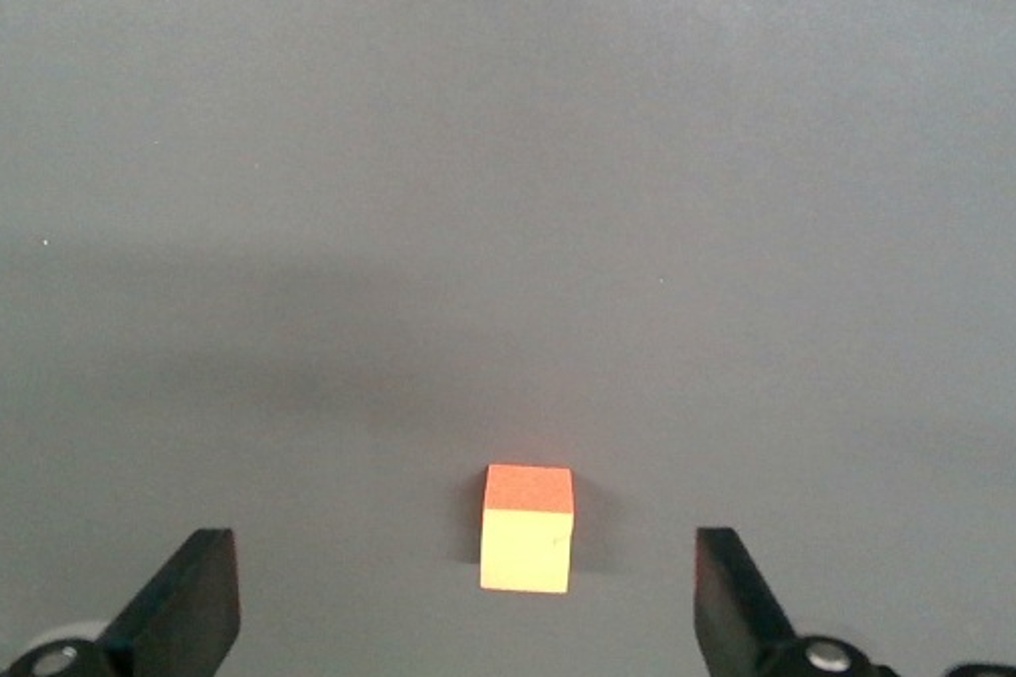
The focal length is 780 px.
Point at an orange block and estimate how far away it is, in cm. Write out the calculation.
Position in the image: (526, 530)
Endpoints: (523, 590), (531, 465)
Apparent span = √((531 − 523)² + (590 − 465)²) = 125 px
Actual span ≈ 8.4 cm
Distance = focal length × actual span / apparent span = 780 × 8.4 / 125 = 52.4 cm
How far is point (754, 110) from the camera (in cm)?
49.6
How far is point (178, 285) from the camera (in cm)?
54.2
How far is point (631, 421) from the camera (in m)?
0.553
